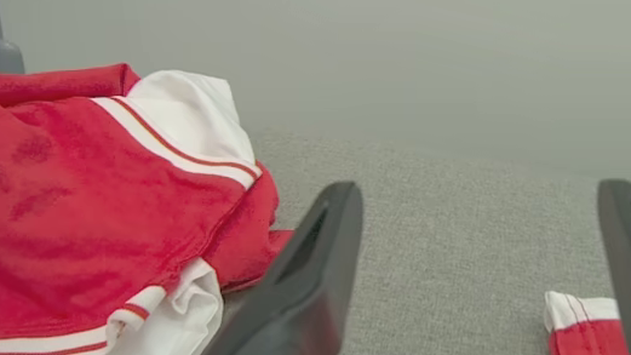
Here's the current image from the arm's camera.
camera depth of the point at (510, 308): 29.5 cm
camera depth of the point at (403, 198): 39.6 cm
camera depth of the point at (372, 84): 80.9 cm
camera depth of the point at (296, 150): 46.0 cm
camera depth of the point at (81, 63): 93.6 cm
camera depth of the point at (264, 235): 29.7 cm
